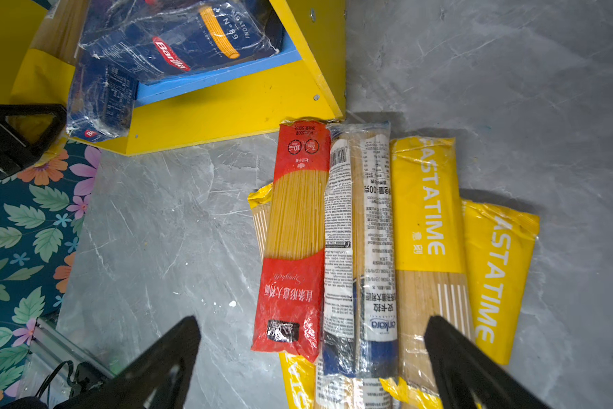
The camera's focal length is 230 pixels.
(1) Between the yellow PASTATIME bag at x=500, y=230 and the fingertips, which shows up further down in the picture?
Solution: The fingertips
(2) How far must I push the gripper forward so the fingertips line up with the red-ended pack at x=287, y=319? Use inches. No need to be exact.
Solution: Around 5 inches
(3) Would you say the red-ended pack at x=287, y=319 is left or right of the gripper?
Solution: Left
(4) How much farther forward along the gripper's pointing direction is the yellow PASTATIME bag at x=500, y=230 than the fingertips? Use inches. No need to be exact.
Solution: Around 5 inches
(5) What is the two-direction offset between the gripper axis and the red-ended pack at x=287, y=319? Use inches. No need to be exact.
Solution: Left 1 inch; down 6 inches
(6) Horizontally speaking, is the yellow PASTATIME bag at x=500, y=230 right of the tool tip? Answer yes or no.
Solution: Yes
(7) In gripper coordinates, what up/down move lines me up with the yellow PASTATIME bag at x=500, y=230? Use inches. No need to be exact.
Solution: Down 2 inches
